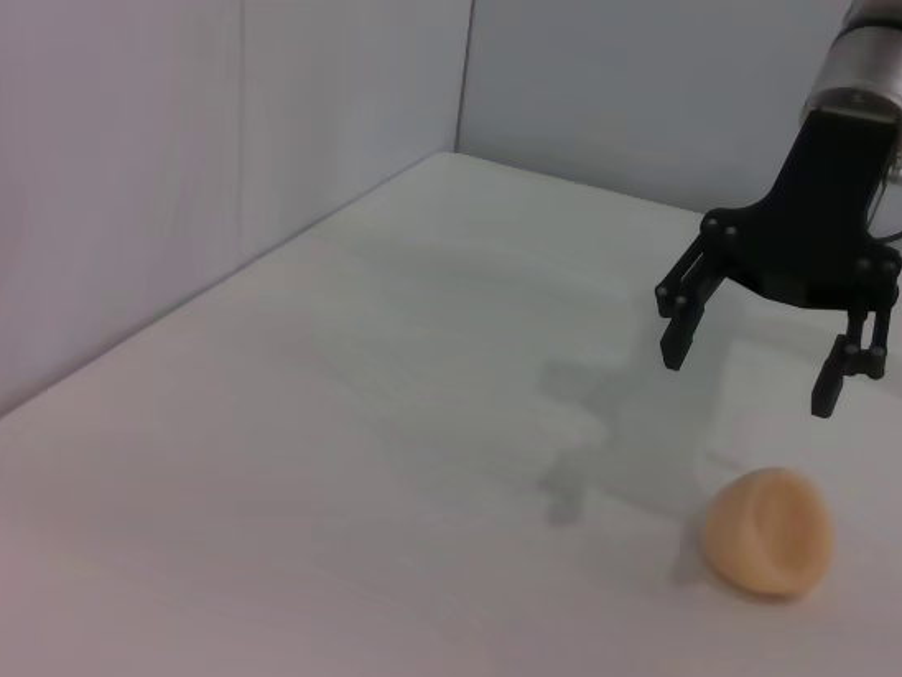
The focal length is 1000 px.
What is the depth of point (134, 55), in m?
0.50
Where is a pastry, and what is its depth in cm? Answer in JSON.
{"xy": [769, 531], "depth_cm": 44.5}
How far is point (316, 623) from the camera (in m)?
0.39
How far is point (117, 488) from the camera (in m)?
0.45
